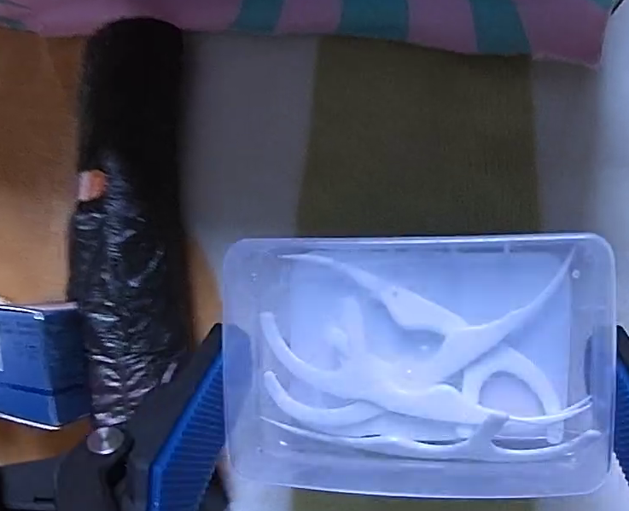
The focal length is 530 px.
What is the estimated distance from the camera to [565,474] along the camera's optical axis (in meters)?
0.10

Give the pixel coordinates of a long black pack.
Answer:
(127,212)

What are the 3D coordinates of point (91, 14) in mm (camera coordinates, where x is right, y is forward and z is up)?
(-93, 180, 91)

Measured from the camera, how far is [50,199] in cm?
18.9

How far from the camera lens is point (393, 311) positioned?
0.12 m

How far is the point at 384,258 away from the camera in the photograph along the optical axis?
0.12m

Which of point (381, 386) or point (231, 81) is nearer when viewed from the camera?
point (381, 386)

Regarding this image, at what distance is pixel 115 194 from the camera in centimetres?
16.6

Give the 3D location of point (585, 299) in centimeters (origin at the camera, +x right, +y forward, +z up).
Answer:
(6.0, 10.5, -1.1)

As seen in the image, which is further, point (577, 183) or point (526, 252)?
point (577, 183)

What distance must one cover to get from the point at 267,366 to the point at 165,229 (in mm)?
73

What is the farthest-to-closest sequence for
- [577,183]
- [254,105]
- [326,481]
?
[254,105]
[577,183]
[326,481]

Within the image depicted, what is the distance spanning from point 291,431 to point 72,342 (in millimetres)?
87

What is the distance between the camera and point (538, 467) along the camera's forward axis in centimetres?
10.4

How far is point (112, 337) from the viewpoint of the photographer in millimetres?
161

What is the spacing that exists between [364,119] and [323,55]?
0.095 feet

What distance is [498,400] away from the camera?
10.7 cm

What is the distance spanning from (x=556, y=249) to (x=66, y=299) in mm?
164
